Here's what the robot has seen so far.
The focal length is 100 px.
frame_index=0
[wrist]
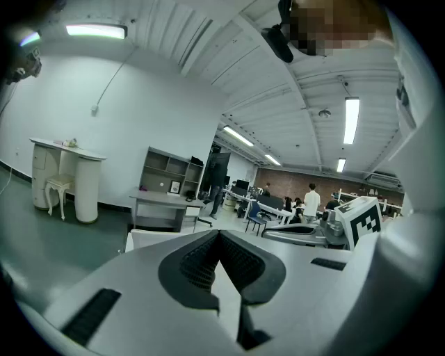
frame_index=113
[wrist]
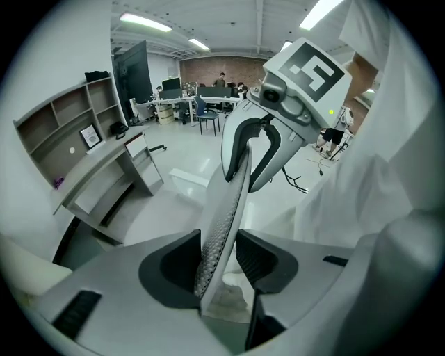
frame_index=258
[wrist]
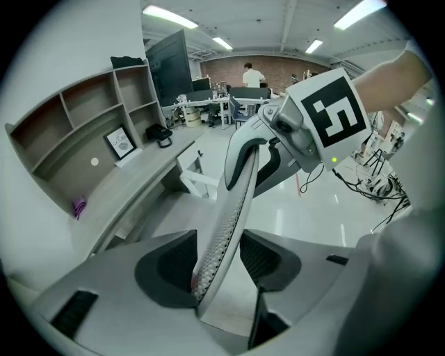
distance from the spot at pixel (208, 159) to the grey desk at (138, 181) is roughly 4 ft
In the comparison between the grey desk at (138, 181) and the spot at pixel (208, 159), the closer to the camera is the grey desk at (138, 181).
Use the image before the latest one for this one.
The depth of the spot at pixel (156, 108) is 8 ft.
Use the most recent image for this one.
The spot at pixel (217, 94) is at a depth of 7 ft.
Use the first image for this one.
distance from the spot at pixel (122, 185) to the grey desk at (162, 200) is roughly 2 ft
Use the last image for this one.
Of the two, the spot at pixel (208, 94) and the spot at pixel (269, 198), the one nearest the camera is the spot at pixel (269, 198).
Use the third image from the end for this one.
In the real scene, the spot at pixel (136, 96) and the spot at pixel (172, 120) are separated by 2 ft, point to point.
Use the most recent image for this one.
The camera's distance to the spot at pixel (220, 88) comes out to 7 ft.
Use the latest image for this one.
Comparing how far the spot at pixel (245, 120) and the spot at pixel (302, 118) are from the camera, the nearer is the spot at pixel (302, 118).
